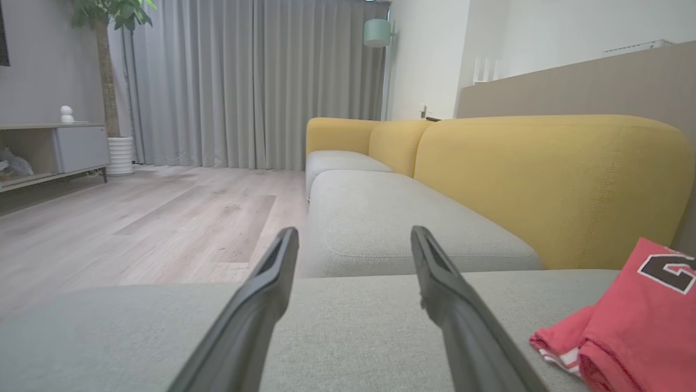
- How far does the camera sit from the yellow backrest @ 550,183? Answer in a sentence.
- The yellow backrest @ 550,183 sits 0.73 meters from the camera.
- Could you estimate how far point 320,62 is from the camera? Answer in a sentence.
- Point 320,62 has a depth from the camera of 3.41 meters.
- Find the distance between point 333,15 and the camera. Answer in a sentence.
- Point 333,15 has a depth from the camera of 3.33 meters.
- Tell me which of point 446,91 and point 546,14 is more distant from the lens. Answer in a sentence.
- Between point 546,14 and point 446,91, the one that lies farther from the camera is point 446,91.
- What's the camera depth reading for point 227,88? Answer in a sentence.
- Point 227,88 has a depth from the camera of 3.34 meters.
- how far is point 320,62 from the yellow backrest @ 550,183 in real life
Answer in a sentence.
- From the yellow backrest @ 550,183 to point 320,62 it is 3.21 meters.
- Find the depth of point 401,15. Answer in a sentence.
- Measured from the camera, point 401,15 is 2.96 meters away.
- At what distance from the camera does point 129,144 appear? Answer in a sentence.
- Looking through the camera, point 129,144 is about 2.71 meters away.
